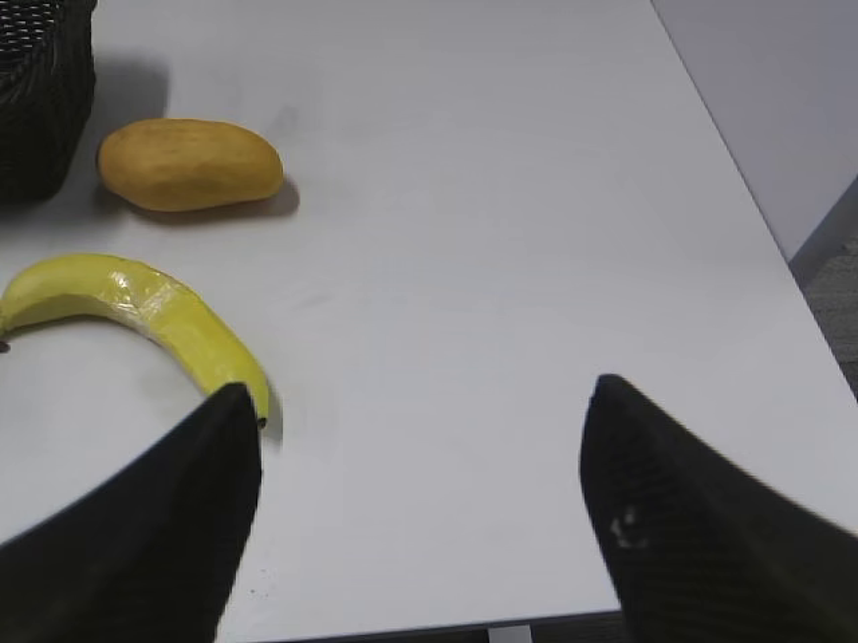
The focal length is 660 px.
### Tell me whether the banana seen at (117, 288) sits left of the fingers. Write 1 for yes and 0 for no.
1

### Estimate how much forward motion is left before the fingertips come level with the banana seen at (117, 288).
9.2 in.

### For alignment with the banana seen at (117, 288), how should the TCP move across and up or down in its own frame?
Left by 6.4 in; down by 2.8 in.

